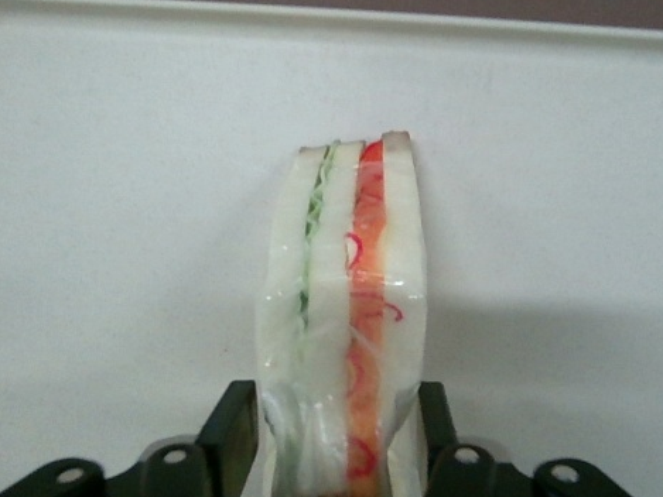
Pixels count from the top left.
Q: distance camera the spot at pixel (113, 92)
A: 9.0 in
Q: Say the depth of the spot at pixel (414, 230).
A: 6.6 in
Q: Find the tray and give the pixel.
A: (94, 168)
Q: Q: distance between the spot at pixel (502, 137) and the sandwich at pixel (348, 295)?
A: 4.3 in
